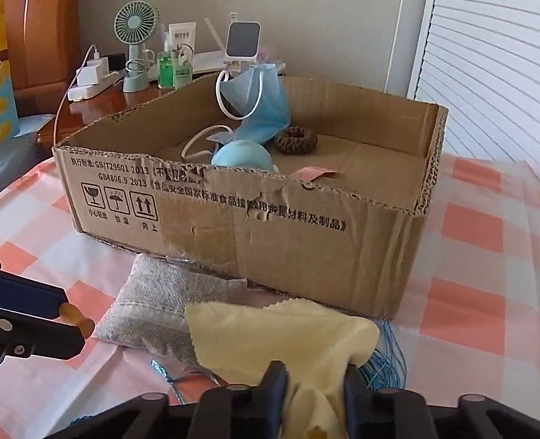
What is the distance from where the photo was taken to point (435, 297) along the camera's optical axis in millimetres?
229

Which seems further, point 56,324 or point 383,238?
point 383,238

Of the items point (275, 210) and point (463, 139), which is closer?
point (275, 210)

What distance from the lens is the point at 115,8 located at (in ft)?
2.842

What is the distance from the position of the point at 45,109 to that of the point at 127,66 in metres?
0.226

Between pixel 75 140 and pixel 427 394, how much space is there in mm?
287

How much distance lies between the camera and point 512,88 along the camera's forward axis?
18.80 inches

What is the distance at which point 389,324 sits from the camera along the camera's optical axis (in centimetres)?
21.2

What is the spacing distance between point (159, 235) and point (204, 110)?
8.40 inches

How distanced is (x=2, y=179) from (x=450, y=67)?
891mm

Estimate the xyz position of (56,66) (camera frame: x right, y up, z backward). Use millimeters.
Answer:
(-496, 368, -752)

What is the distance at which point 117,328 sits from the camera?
0.651ft

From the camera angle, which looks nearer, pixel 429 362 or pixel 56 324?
pixel 56 324

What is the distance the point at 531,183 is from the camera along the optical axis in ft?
1.259

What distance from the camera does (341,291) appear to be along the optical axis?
20.7 cm

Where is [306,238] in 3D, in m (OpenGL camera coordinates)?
(0.018, -0.009, -0.198)

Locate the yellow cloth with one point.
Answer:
(275, 342)

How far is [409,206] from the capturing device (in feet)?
0.949
